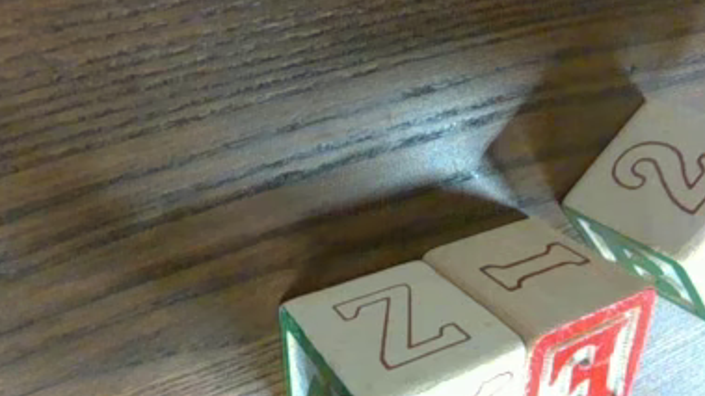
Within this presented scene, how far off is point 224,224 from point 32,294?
3.0cm

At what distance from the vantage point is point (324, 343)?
0.318 feet

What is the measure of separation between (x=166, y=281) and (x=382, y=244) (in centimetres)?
4.1

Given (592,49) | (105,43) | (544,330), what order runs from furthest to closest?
(592,49) > (544,330) > (105,43)

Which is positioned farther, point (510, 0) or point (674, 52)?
point (674, 52)

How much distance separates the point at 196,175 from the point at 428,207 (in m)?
0.046

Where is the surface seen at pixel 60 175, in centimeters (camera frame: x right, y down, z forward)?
(-4.0, -0.3, 8.0)

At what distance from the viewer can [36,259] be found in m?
0.083

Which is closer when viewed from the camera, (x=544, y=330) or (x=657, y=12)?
(x=544, y=330)

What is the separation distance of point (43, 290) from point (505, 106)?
86mm

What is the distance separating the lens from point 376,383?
8.8 centimetres

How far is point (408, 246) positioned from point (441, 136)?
2.2 cm

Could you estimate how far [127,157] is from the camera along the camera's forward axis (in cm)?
8.4

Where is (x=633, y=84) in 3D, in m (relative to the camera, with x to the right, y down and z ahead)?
(0.060, -0.024, 0.133)

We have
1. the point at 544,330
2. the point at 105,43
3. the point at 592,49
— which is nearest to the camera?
the point at 105,43

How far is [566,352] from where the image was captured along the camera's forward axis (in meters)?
0.103

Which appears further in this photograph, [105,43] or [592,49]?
[592,49]

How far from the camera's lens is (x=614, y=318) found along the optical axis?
0.107 m

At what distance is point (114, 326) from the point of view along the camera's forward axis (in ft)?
0.303

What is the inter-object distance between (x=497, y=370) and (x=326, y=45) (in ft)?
0.187

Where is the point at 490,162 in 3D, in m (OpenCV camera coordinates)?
(0.027, -0.007, 0.120)

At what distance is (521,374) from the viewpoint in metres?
0.098

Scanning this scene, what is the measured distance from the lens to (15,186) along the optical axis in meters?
0.078
